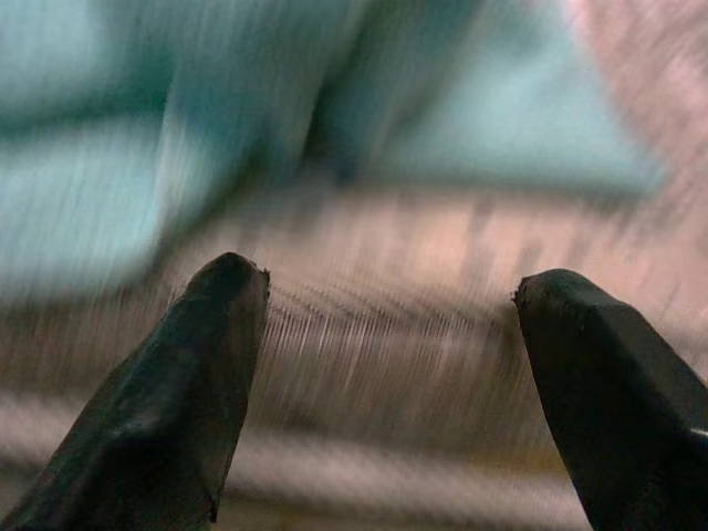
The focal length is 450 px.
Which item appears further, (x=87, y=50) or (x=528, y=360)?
(x=528, y=360)

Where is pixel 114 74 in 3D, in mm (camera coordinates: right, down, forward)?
(-41, -32, 76)

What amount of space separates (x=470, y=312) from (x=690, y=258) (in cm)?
7.5

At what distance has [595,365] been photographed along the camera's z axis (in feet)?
0.228

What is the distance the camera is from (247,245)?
0.330ft

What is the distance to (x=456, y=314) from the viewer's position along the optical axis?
0.101m

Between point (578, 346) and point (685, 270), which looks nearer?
point (578, 346)

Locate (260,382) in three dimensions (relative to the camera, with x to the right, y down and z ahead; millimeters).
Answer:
(-21, 28, 102)

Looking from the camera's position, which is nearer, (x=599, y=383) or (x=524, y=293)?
(x=599, y=383)

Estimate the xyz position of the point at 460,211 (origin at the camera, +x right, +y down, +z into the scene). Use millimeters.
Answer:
(27, -12, 113)

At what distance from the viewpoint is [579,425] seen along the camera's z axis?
75 millimetres

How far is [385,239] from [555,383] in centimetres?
4.7

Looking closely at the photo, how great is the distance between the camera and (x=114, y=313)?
92 millimetres

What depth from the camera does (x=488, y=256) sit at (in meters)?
0.109

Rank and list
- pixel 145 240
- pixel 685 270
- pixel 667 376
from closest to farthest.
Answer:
pixel 667 376 < pixel 145 240 < pixel 685 270

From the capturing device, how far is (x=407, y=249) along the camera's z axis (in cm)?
10.5

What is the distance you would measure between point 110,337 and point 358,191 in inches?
2.49

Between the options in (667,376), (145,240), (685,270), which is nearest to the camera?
(667,376)

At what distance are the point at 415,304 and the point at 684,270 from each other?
0.082 m

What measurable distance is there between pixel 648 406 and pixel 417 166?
7.0 centimetres

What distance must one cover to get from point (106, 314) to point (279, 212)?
0.042 m

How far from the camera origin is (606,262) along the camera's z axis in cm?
11.7

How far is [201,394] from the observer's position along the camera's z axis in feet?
0.204
